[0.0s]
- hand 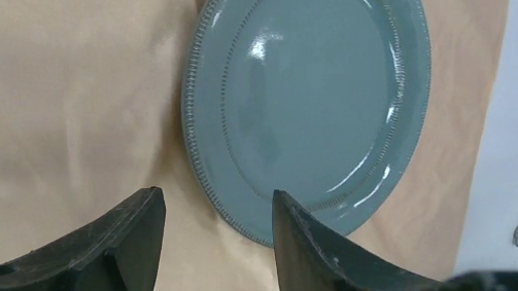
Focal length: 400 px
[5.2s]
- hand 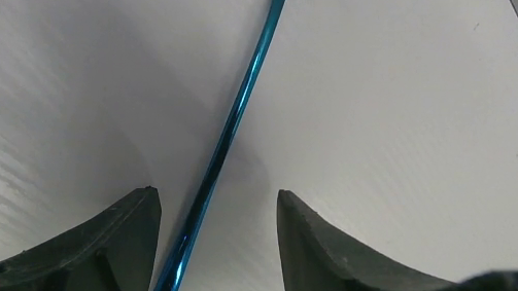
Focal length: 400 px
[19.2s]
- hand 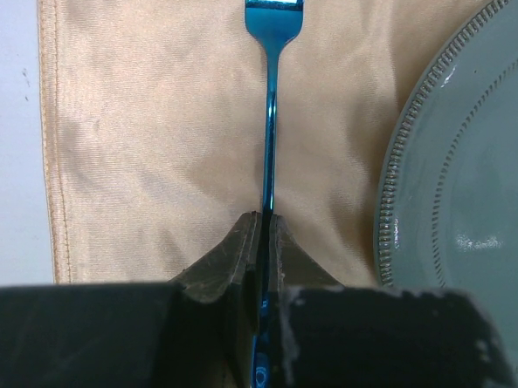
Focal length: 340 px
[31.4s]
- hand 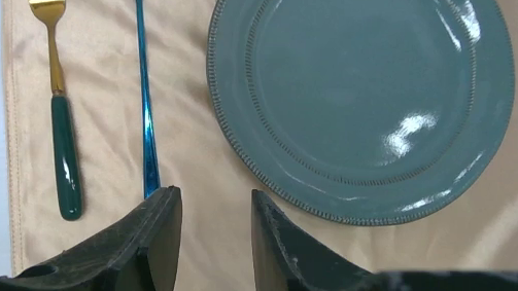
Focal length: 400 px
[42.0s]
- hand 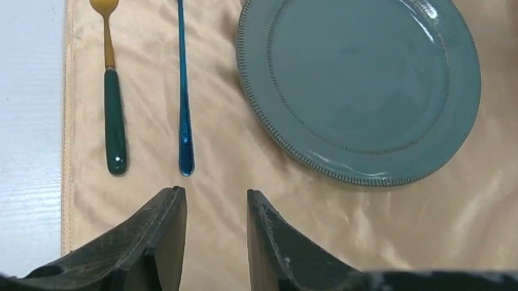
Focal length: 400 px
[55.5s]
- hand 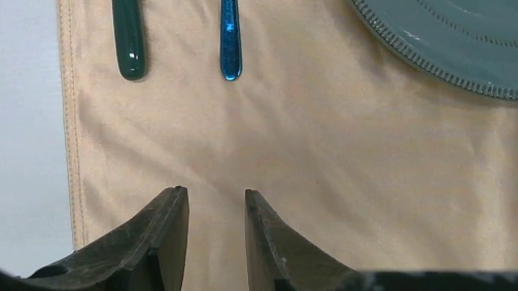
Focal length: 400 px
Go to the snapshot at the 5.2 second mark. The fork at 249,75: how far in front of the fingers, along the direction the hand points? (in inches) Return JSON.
{"estimate_in": 1.3}

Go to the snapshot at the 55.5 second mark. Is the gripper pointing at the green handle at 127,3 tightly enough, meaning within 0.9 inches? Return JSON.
{"estimate": false}

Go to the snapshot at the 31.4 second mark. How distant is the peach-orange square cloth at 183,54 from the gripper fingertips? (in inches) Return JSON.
{"estimate_in": 6.1}

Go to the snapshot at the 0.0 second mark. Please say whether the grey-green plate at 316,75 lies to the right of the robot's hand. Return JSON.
{"estimate": true}

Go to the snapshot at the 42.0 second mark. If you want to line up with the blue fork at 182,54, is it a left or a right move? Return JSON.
{"estimate": "left"}

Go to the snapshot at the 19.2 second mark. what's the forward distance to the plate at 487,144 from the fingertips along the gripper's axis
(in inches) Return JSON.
{"estimate_in": 1.0}

